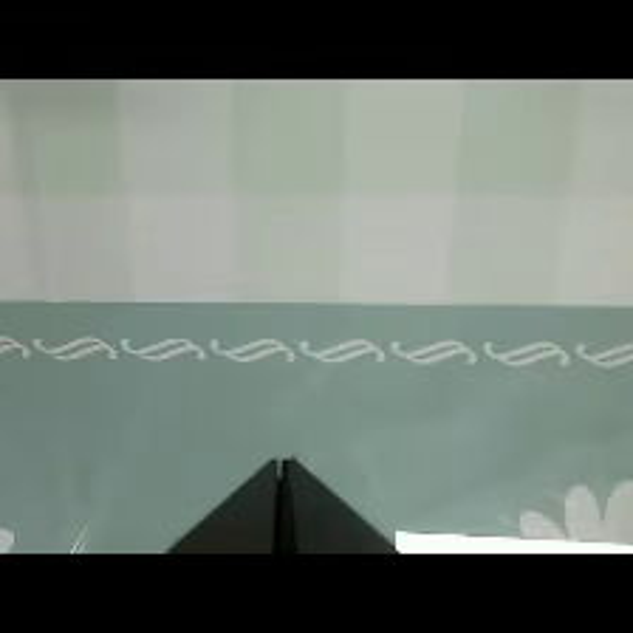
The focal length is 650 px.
- Find the distance between the spot at (38,459) and the spot at (535,244).
A: 0.146 meters
B: 0.229 meters
- B
- Where along the depth axis is the spot at (173,108), counting from the camera?
A: 0.358 meters
B: 0.240 meters
- B
- From where this photo was taken, how far away is the spot at (572,399)?
A: 0.271 meters
B: 0.501 meters
- A
- So how far is the spot at (162,182) from the spot at (385,269)?
A: 0.159 meters
B: 0.056 meters
C: 0.094 meters
- C
- Using depth, how far is the spot at (572,399) from the spot at (173,108)?
A: 0.198 meters
B: 0.095 meters
- A
- How far away from the viewer does the spot at (312,312) sit?
A: 0.035 meters
B: 0.266 meters
C: 0.069 meters
D: 0.135 meters
- B
- The spot at (162,182): less than 0.61 meters from camera?
A: Yes
B: No
- A
- Find the depth of the spot at (535,244).
A: 0.025 meters
B: 0.253 meters
C: 0.054 meters
D: 0.117 meters
- B
